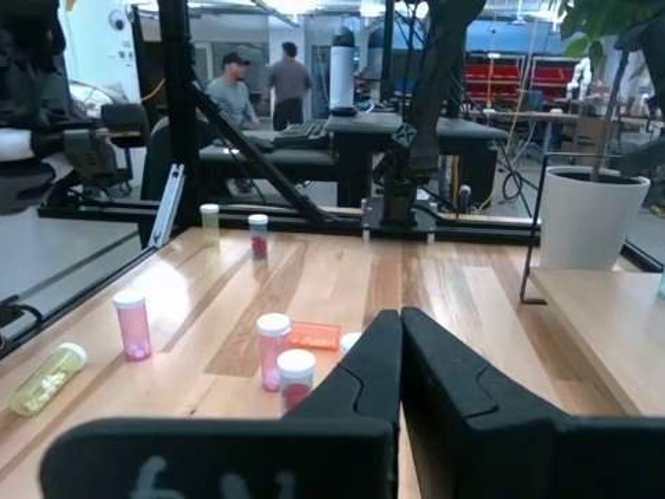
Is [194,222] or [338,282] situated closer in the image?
[338,282]

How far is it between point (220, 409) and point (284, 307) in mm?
191

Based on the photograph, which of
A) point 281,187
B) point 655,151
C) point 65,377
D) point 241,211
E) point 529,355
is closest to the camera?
point 655,151

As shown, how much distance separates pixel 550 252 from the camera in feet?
2.061

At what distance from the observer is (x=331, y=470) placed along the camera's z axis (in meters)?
0.036

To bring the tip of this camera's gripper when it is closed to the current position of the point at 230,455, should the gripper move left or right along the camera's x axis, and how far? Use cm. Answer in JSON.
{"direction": "left", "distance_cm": 2.4}

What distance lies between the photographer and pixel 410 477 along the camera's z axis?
293 millimetres

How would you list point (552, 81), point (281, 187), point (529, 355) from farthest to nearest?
point (552, 81), point (281, 187), point (529, 355)

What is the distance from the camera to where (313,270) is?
0.658m

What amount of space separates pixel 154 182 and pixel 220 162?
18.3 centimetres

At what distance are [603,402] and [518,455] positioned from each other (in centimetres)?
41.5

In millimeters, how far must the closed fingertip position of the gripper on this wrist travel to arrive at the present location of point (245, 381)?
332

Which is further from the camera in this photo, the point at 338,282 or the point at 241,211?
the point at 241,211

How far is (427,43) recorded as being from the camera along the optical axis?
24.87 inches

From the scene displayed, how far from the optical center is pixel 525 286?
0.581 meters

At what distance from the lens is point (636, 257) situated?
710mm

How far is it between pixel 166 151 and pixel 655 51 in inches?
31.01

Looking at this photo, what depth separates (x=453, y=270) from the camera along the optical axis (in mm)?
663

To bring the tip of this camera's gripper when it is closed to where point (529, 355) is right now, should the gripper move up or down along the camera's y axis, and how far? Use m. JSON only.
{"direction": "down", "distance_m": 0.089}

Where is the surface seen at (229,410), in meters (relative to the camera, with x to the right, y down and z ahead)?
(-0.084, 0.133, 0.373)

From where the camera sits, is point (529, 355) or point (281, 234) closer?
point (529, 355)

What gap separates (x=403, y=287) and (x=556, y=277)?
191mm

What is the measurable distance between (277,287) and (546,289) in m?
0.332

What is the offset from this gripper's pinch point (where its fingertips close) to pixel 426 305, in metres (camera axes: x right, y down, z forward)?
(0.100, 0.051, 0.444)

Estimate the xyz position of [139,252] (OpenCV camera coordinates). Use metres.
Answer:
(-0.316, 0.006, 0.751)

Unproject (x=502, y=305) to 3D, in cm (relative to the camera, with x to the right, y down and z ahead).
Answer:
(21.3, 7.0, 55.4)

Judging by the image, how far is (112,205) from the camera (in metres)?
0.922
